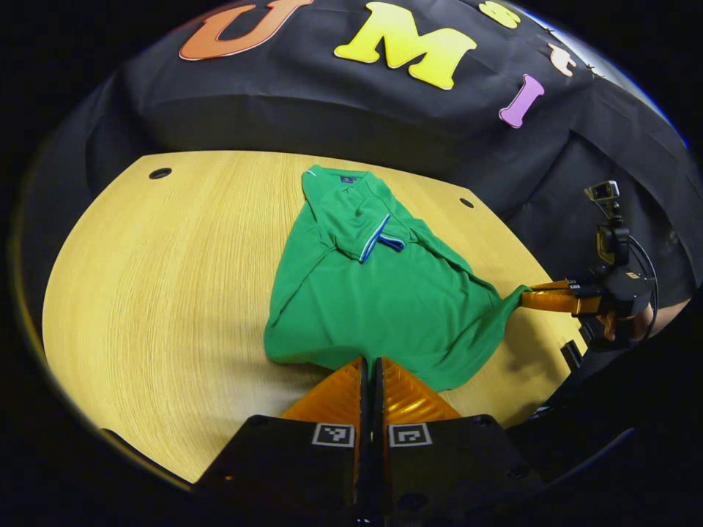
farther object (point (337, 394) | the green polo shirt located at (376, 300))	The green polo shirt located at (376, 300).
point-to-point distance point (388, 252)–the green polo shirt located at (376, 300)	9 cm.
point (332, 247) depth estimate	28 cm.
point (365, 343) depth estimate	20 cm.
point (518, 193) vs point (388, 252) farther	Point (518, 193).
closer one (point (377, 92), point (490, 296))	Point (490, 296).
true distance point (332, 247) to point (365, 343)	14 cm.
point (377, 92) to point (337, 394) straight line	65 cm.
